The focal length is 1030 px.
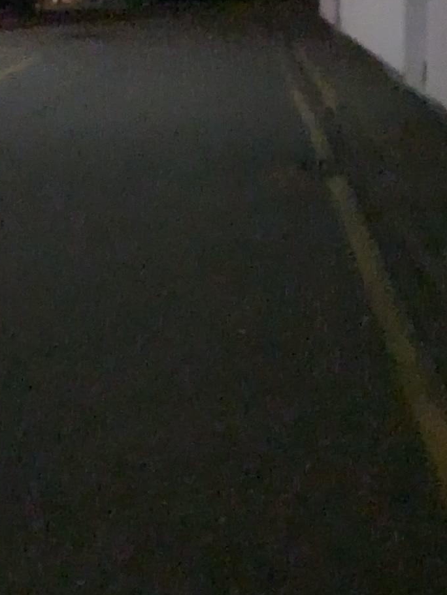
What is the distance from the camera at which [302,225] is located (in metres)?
4.90

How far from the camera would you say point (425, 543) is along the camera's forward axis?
98.8 inches

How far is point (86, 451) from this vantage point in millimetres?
2929

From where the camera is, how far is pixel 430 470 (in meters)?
2.80

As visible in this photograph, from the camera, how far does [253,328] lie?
12.4ft

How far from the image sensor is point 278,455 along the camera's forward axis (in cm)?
292

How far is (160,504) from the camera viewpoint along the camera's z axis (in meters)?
2.67

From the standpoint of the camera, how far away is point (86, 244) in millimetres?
4715

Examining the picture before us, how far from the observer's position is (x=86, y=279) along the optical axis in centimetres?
429
